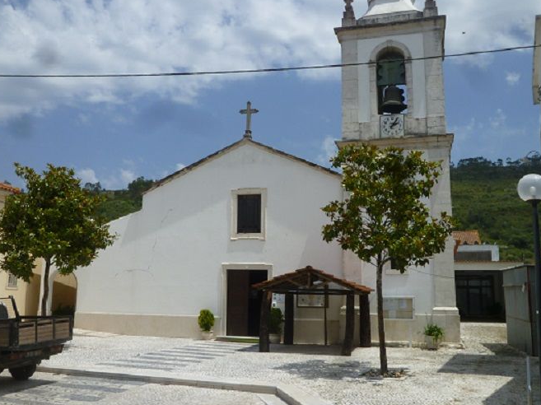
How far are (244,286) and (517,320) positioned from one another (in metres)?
8.75

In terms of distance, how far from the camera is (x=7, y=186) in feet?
68.8

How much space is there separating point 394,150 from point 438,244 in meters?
2.24

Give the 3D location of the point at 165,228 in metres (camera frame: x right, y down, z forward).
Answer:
(-3.90, 0.97, 20.55)

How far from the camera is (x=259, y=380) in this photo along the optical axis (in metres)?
11.1

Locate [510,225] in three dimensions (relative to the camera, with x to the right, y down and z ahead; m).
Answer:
(23.80, 2.32, 55.91)

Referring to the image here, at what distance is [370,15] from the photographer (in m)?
19.5

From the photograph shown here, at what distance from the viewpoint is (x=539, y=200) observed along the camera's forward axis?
7593 mm

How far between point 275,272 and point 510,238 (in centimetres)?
4086

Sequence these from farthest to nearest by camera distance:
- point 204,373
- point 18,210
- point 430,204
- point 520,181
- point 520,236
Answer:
point 520,236
point 430,204
point 18,210
point 204,373
point 520,181

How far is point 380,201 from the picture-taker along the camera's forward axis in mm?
11989

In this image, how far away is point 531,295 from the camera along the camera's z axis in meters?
15.0

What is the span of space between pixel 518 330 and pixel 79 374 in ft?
40.2

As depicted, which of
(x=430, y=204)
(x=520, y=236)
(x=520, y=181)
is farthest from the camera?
(x=520, y=236)

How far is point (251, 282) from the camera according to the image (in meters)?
19.8

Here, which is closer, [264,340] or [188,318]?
[264,340]

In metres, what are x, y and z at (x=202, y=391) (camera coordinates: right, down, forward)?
(-1.29, 3.57, 10.49)

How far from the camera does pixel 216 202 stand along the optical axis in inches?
797

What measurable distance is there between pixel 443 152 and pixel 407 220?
22.7 feet

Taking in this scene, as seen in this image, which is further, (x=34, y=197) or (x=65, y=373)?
(x=34, y=197)

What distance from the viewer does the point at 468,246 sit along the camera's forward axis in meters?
37.1

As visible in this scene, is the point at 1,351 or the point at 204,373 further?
the point at 204,373

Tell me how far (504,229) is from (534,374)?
46941 millimetres
